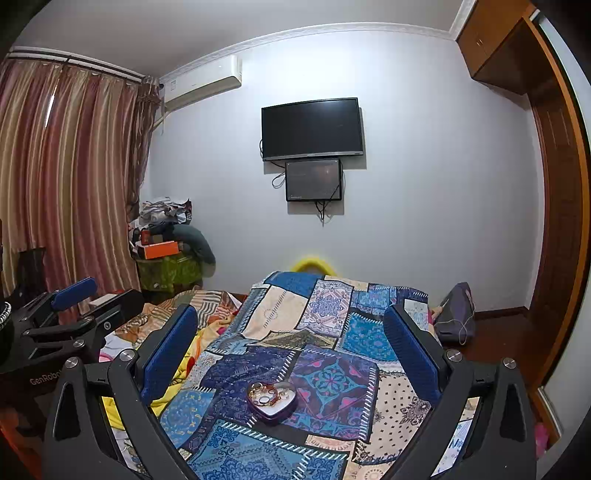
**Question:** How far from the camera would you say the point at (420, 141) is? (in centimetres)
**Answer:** Roughly 131.5 cm.

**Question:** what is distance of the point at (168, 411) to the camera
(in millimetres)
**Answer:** Roughly 386 mm.

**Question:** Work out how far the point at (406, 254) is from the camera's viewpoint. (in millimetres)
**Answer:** Roughly 1505 mm.

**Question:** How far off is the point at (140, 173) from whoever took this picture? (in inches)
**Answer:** Roughly 75.3 in.

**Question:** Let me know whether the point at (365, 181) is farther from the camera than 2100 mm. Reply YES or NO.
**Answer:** NO.

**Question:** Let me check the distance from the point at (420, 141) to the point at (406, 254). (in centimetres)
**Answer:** Roughly 83.9 cm.

